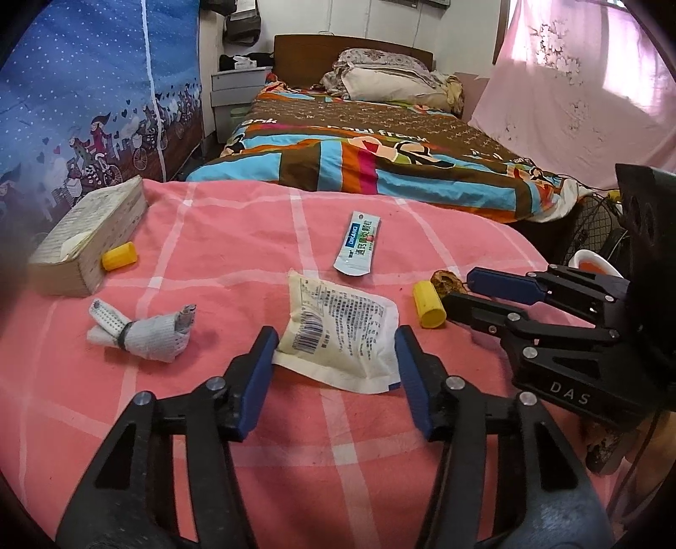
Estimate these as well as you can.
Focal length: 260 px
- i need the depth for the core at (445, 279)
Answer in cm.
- 16.2 centimeters
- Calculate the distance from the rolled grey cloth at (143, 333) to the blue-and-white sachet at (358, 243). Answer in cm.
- 14.5 centimeters
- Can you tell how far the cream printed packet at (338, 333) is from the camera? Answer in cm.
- 12.0 centimeters
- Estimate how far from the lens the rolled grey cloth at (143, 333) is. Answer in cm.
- 9.4 centimeters
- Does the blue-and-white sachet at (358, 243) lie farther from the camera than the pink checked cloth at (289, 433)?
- yes
